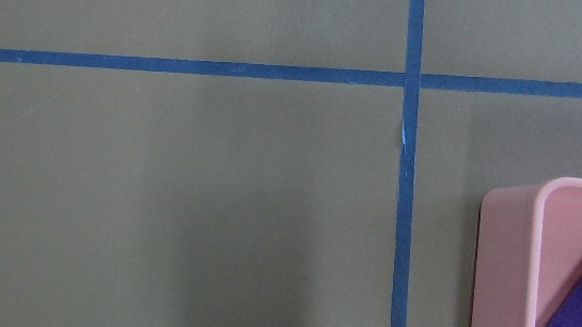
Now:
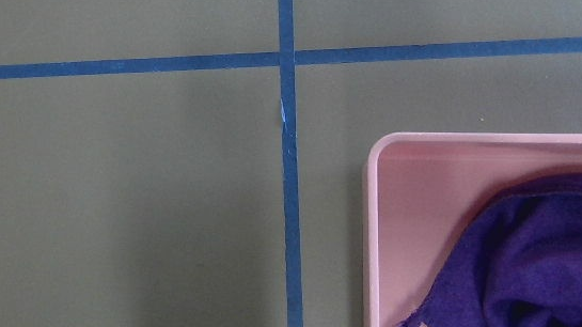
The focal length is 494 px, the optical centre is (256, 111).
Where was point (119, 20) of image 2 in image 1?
[244, 24]
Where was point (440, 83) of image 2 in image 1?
[569, 123]
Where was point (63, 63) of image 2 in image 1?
[184, 60]
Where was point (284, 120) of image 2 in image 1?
[404, 142]
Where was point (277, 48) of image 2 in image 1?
[402, 69]
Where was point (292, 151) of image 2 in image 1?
[409, 174]
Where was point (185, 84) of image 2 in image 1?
[305, 95]
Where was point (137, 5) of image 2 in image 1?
[264, 11]
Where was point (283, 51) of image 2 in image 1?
[409, 73]
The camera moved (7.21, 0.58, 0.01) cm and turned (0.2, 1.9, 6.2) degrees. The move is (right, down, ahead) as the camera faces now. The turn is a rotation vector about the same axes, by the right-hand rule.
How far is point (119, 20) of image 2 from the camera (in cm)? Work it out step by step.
In image 1: (244, 24)
Lens distortion: small
With the camera's turn undone = (244, 24) rotated by (-0.2, -1.9, -6.2) degrees = (218, 28)
Parallax in x = 218 - 119 = 99 px
Pixels from centre = 218 - 256 = -38 px
Depth = (focal length * move right - pixels from centre * move ahead) / parallax = (494 * 7.21 - (-38) * 0.01) / 99 = (3561.74 - (-0.38)) / 99 = 3562.12 / 99 = 36.0 cm
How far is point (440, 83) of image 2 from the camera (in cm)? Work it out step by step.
In image 1: (569, 123)
Lens distortion: small
With the camera's turn undone = (569, 123) rotated by (-0.2, -1.9, -6.2) degrees = (546, 92)
Parallax in x = 546 - 440 = 106 px
Pixels from centre = 546 - 256 = 290 px
Depth = (focal length * move right - pixels from centre * move ahead) / parallax = (494 * 7.21 - 290 * 0.01) / 106 = (3561.74 - 2.9) / 106 = 3558.84 / 106 = 33.6 cm
